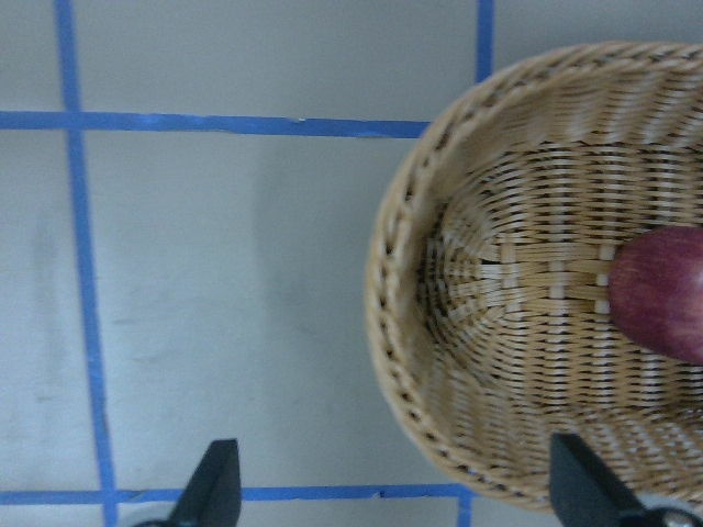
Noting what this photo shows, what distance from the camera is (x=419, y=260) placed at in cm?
29.6

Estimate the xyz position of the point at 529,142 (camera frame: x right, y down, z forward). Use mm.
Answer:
(98, -68, 284)

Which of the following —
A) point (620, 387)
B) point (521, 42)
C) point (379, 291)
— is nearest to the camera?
point (379, 291)

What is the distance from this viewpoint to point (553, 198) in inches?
11.67

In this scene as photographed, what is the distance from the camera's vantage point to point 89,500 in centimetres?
33.0

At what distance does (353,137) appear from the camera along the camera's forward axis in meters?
0.300

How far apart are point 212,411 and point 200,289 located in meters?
0.079

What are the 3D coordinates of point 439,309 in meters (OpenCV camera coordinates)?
(0.052, 0.027, 0.306)

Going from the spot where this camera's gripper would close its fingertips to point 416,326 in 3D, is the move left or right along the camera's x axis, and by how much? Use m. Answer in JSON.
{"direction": "right", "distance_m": 0.025}

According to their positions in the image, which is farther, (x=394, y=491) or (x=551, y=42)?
(x=394, y=491)

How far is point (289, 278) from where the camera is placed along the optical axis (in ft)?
1.024

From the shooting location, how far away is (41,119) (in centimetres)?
28.8

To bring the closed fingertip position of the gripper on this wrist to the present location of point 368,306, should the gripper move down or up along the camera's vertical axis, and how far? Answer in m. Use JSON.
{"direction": "up", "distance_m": 0.037}

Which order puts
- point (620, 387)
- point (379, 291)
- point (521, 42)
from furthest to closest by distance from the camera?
point (620, 387) → point (521, 42) → point (379, 291)

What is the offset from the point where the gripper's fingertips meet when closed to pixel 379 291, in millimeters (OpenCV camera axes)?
(0, -44, 83)

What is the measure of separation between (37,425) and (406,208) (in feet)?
0.883

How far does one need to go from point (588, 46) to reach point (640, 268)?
119mm

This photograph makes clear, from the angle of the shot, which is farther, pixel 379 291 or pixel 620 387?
pixel 620 387

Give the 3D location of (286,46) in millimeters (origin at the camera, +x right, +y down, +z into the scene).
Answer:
(-38, -123, 289)

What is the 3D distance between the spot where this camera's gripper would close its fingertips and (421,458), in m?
0.196

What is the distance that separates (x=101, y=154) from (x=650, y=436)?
1.209 ft

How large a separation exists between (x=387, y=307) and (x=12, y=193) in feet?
0.745

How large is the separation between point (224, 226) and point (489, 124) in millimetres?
160

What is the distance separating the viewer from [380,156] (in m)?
0.302

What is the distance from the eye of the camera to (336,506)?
341 millimetres

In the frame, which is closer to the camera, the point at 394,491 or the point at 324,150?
the point at 324,150

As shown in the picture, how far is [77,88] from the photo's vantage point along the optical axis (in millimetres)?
286
